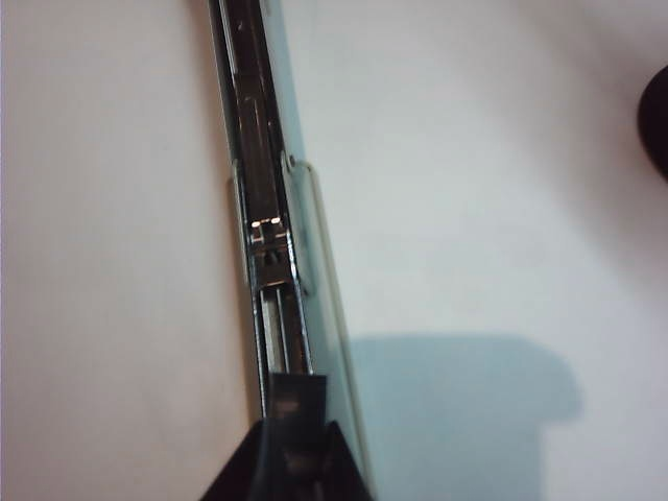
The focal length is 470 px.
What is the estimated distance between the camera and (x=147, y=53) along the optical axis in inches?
9.16

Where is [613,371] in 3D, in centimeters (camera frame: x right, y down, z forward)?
(9.6, 4.3, 16.8)

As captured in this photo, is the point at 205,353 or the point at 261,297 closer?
the point at 261,297

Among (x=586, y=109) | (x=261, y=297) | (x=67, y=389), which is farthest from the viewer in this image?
(x=586, y=109)

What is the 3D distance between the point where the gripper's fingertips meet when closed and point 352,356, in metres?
0.081

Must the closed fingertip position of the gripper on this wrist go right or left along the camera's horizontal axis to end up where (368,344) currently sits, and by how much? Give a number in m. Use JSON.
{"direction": "right", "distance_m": 0.020}

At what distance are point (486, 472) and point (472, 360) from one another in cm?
3.6

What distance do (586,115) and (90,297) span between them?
0.220 metres

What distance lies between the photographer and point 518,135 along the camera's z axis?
0.669 feet

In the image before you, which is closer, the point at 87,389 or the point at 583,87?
the point at 87,389

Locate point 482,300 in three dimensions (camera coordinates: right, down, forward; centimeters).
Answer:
(5.4, 1.9, 18.0)

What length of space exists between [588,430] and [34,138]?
258 millimetres

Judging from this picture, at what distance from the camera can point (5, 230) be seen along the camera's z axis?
0.667 feet

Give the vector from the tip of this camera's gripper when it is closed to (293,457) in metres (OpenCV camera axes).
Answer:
(0.000, 0.005, 0.001)

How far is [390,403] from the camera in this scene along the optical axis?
0.554ft

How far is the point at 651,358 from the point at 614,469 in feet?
0.134

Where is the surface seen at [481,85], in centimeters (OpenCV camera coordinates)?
(6.4, -7.4, 21.4)

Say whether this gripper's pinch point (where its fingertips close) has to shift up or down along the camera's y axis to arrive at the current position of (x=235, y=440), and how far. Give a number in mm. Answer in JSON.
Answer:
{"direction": "down", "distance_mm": 30}

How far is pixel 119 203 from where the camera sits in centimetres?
20.4

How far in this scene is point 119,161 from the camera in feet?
0.695

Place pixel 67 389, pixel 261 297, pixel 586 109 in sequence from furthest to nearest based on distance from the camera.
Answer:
pixel 586 109 > pixel 67 389 > pixel 261 297

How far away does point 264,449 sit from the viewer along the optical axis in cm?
8.9

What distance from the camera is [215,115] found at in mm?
217

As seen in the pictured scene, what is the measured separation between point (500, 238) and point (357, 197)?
0.060 metres

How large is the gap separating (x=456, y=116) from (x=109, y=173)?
0.508ft

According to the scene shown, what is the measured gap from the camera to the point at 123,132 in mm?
217

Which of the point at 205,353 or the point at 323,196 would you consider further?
the point at 323,196
